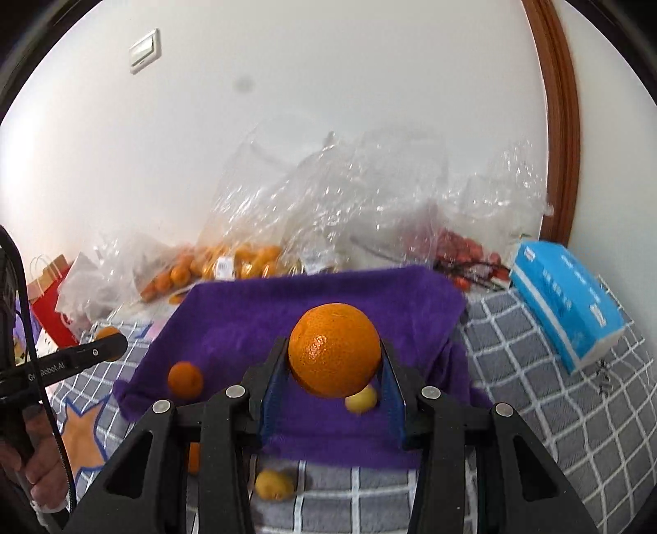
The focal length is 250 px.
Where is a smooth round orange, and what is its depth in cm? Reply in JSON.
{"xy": [334, 349], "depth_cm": 9.8}
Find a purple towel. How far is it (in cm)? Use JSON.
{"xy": [224, 329], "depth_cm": 30.0}
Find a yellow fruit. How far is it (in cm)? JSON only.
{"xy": [272, 484], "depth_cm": 13.1}
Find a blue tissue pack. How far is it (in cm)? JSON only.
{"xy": [541, 286], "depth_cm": 20.4}
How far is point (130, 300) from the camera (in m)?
0.411
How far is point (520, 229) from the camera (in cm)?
33.9
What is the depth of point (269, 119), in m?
0.351
